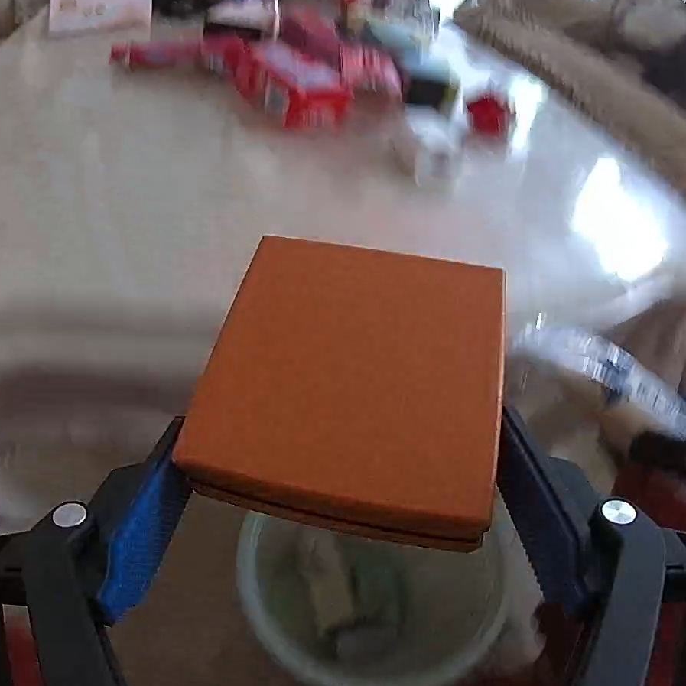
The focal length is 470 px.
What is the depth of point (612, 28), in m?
1.262
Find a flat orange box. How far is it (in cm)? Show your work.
Location: (352, 390)
Edge pixels: (206, 366), (499, 413)
Apparent size = √((499 − 206)² + (413 − 366)²) = 297 px
Real size ≈ 6.5 cm
Depth = focal length × real size ÷ apparent size = 470 × 6.5 ÷ 297 = 10.3 cm
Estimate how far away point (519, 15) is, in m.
1.271
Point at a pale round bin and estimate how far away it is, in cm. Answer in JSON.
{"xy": [385, 663], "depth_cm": 34.4}
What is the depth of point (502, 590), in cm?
35.3
